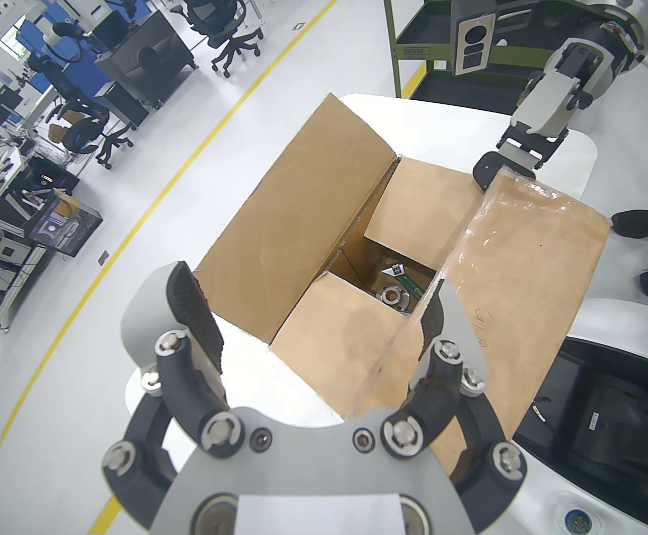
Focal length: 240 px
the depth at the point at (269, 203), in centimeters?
29.0 centimeters
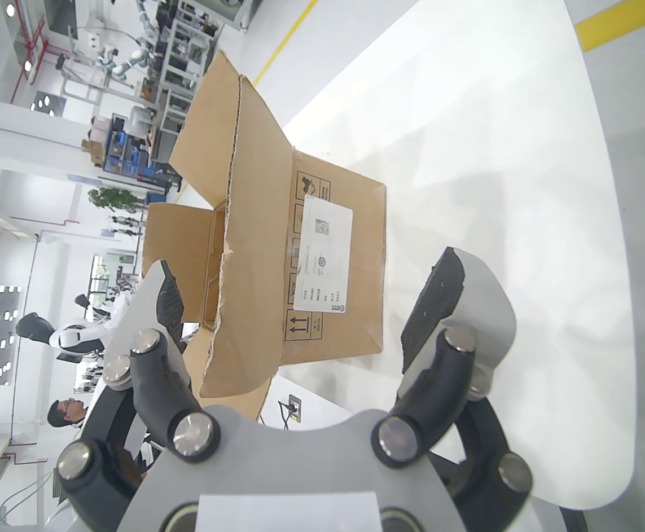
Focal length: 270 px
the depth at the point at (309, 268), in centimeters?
29.7 centimeters
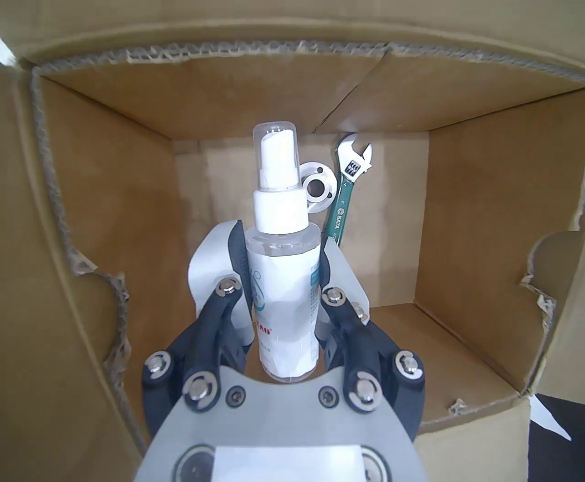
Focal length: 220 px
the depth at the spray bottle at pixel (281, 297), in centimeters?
10.8 centimeters
